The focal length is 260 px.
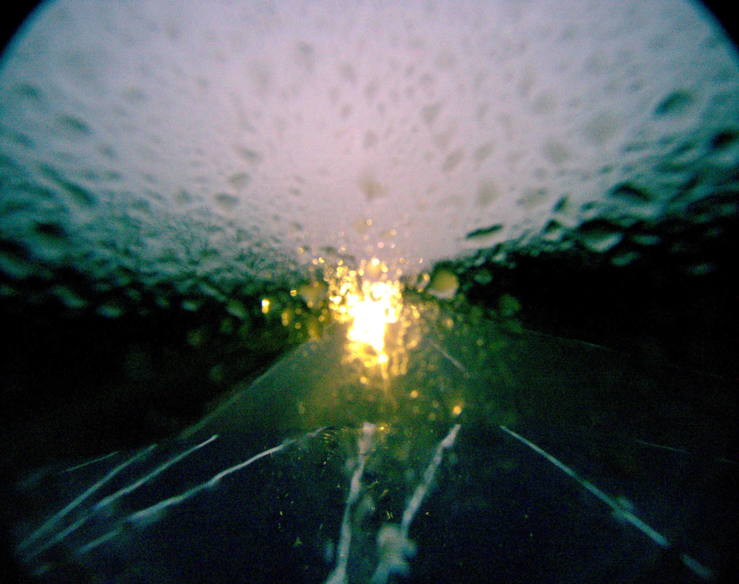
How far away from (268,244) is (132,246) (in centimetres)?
2847

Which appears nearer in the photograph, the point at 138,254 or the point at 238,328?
the point at 238,328

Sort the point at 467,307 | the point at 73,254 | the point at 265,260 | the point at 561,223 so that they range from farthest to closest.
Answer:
the point at 265,260
the point at 73,254
the point at 467,307
the point at 561,223

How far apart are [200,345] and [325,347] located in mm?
5807

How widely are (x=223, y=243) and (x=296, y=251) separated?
1749 cm

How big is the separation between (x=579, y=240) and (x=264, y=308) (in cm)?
1882

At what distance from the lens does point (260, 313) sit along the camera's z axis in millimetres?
16811

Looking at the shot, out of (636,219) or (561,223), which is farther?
(561,223)

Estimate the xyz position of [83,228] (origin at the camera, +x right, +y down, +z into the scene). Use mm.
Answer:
(-39861, -9236, 36047)

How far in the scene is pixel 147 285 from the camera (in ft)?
48.3

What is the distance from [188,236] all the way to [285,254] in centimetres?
2465

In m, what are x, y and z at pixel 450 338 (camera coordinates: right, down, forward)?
(2.80, 1.51, 9.09)

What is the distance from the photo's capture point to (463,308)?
22.0 metres

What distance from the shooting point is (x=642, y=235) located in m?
10.5

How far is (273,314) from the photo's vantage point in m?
18.7

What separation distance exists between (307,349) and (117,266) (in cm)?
4502

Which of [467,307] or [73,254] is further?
[73,254]

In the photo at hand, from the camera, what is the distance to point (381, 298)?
24.7 m

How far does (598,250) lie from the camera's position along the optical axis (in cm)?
1249

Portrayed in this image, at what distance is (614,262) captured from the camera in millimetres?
11613

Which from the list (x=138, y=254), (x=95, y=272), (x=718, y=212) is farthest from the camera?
(x=138, y=254)

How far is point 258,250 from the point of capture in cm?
6010

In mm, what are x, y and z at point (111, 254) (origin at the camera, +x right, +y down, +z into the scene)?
(-36210, -5571, 36203)
